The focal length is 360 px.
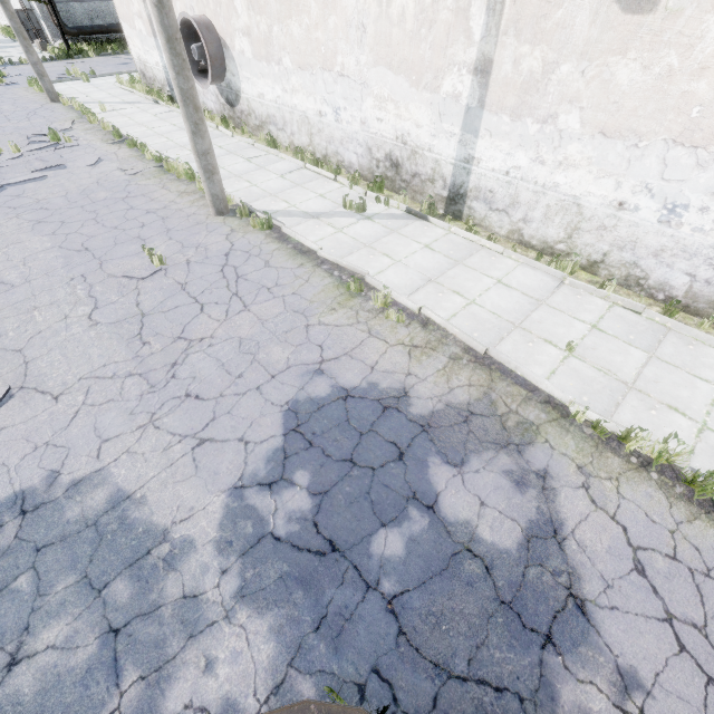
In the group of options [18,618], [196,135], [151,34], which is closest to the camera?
[18,618]

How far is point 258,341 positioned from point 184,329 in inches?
57.7

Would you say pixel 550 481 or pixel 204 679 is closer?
pixel 204 679

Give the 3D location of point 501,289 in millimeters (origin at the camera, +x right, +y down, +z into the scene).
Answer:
(3030, -1416, 7488)

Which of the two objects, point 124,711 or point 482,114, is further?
point 482,114

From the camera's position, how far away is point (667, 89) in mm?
5648

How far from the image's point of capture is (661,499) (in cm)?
451

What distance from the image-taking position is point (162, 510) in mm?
4414

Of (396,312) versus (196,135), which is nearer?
(396,312)

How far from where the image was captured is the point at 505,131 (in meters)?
7.64

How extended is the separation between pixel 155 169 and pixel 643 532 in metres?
15.4

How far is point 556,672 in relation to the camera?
3.40 meters

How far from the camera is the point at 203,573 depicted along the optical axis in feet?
13.0

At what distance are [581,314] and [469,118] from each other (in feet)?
16.5

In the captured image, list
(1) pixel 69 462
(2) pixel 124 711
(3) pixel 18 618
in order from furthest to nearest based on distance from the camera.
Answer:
(1) pixel 69 462
(3) pixel 18 618
(2) pixel 124 711

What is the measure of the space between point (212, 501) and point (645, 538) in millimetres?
5226

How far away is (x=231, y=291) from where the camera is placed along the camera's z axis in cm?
743

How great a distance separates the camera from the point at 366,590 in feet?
12.6

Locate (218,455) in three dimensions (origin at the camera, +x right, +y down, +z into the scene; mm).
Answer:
(-1912, 1359, 4914)

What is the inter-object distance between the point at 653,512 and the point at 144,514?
20.5 ft

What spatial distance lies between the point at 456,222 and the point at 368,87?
431 centimetres

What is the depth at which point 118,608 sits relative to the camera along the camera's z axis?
3.73m

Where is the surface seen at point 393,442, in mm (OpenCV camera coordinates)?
(513, 1208, 5055)
